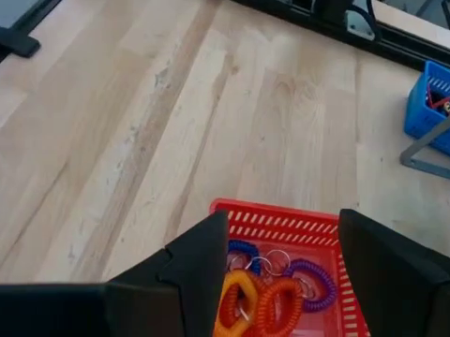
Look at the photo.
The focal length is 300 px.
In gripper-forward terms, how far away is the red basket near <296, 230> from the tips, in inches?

5.9 in

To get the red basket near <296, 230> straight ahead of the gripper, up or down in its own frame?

Down

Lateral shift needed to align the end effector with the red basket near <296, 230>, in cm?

Right: 2.9 cm

